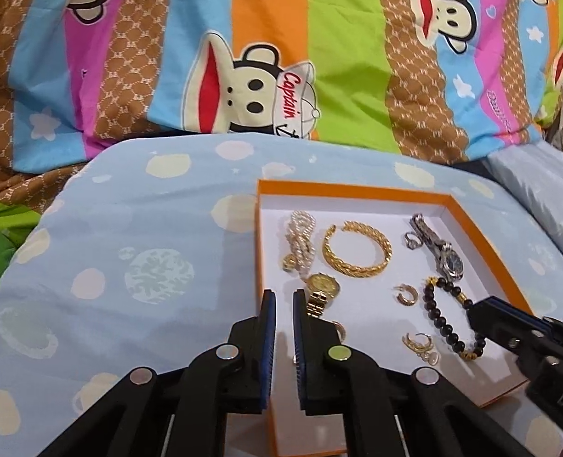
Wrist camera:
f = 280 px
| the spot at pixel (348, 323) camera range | 6.9 inches. |
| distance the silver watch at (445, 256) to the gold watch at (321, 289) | 5.0 inches. |
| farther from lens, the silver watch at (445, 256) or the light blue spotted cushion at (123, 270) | The silver watch. |
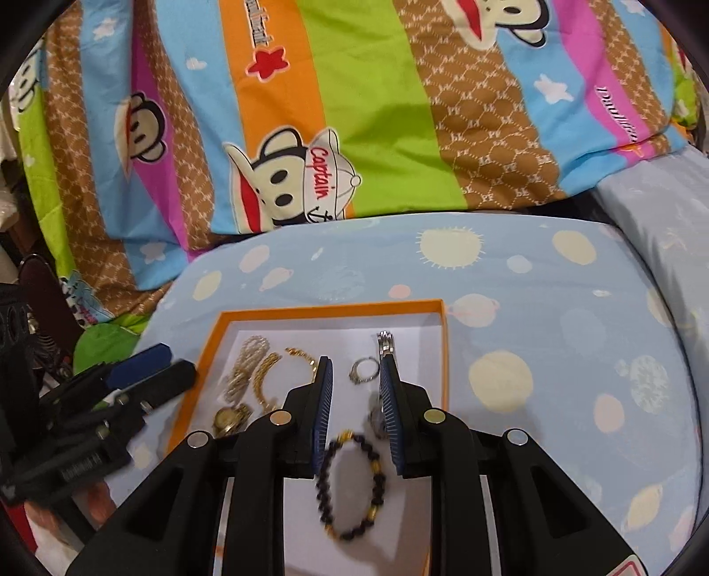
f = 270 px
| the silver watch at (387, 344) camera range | 8.0 inches. |
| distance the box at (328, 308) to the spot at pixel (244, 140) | 12.4 inches. |
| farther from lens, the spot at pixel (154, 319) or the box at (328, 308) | The spot at pixel (154, 319). |
